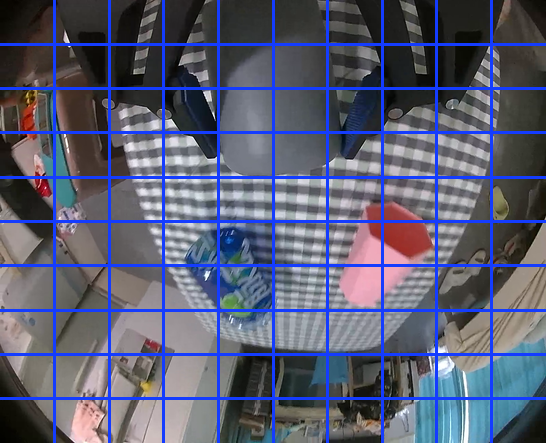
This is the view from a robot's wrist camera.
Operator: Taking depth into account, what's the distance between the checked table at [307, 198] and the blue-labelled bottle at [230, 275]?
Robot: 0.098 meters
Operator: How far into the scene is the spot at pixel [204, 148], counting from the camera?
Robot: 0.099 meters
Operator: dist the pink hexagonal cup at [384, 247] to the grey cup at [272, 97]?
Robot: 0.124 meters
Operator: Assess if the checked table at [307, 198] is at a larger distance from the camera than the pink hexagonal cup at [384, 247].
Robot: yes
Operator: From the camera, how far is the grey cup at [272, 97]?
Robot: 0.079 meters
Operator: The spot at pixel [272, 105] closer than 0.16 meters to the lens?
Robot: yes
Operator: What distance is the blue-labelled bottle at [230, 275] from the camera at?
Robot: 0.174 meters
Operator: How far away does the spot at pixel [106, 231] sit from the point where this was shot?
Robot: 1.130 meters
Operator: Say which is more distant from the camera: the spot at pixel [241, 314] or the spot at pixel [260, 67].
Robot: the spot at pixel [241, 314]
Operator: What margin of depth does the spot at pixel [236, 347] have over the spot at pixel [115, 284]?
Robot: 0.344 meters
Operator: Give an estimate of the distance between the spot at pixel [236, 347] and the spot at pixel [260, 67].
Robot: 2.023 meters
